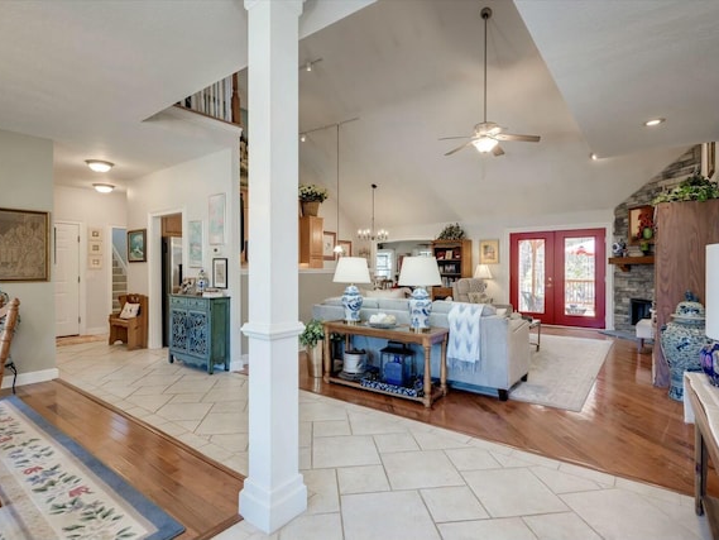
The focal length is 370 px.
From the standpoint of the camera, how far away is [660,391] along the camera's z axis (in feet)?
12.2

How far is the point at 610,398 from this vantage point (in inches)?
139

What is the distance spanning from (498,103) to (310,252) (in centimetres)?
403

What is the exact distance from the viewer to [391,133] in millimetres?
7053

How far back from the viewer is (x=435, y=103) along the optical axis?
6.02m

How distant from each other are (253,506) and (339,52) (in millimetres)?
5559

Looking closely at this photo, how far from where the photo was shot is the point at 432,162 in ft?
24.4

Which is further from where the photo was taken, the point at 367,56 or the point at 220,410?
the point at 367,56

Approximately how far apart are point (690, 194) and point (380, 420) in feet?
12.9

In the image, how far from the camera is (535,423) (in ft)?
9.80

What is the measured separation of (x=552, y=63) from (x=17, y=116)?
187 inches

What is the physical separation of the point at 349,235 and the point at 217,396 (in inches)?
267

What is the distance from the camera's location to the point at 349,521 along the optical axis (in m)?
1.83

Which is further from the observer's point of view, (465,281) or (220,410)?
(465,281)

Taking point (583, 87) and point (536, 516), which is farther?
point (583, 87)

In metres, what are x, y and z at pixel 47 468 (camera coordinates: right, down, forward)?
(-1.94, 1.23, 2.35)

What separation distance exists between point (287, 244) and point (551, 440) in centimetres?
236

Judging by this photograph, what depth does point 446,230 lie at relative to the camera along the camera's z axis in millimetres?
9053

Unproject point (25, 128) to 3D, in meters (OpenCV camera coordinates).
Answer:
(-3.46, -1.47, 3.92)

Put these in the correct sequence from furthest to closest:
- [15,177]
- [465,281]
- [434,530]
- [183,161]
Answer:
[465,281], [183,161], [15,177], [434,530]

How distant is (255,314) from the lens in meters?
1.83

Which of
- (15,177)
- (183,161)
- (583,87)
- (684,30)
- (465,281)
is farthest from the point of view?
(465,281)

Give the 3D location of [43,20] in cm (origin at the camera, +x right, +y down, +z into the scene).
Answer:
(-185, -146, 221)
